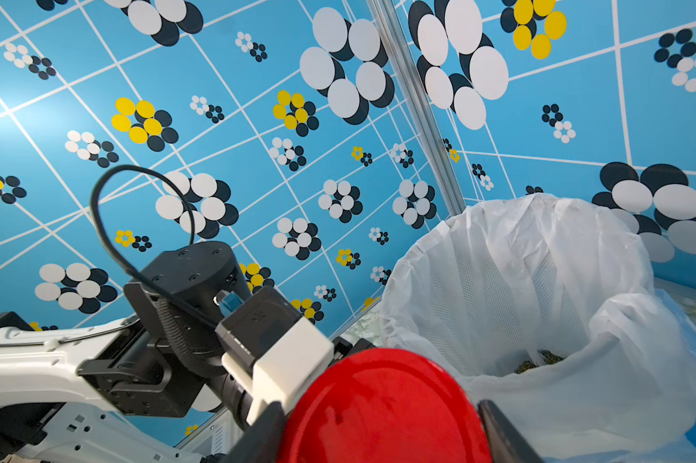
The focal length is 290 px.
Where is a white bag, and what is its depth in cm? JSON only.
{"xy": [529, 275], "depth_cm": 39.0}
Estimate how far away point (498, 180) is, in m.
0.675
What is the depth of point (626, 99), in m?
0.401
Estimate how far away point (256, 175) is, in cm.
64.4
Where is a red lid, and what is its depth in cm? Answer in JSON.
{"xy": [386, 452], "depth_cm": 8.0}
